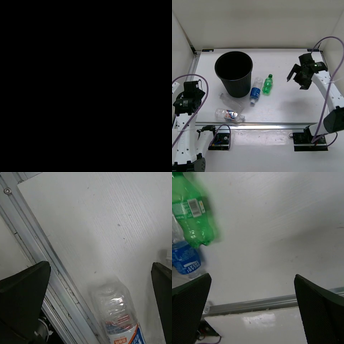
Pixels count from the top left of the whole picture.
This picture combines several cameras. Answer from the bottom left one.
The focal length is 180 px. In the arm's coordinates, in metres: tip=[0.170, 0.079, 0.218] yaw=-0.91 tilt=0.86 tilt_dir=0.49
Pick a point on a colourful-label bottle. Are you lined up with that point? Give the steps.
Colourful-label bottle: at (119, 318)
Spot straight below the gripper: (82, 249)
Error right in the image ≈ 0.059 m
Error up in the image ≈ -0.117 m
Image right, in the arm's axes = (cos(yaw), sin(yaw)) = (cos(-0.91), sin(-0.91)) = (0.614, -0.790)
Image up, in the arm's axes = (-sin(yaw), cos(yaw)) = (0.790, 0.614)
Move = error right × image right + error up × image up = 0.059 × (0.614, -0.790) + (-0.117) × (0.790, 0.614) = (-0.056, -0.118) m
Target = tip + move = (0.170, 0.079) + (-0.056, -0.118) = (0.114, -0.039) m
Distance to move = √((-0.056)² + (-0.118)²) = 0.131 m
Lined up (within 0.02 m)? 0.131 ≥ 0.02, so no
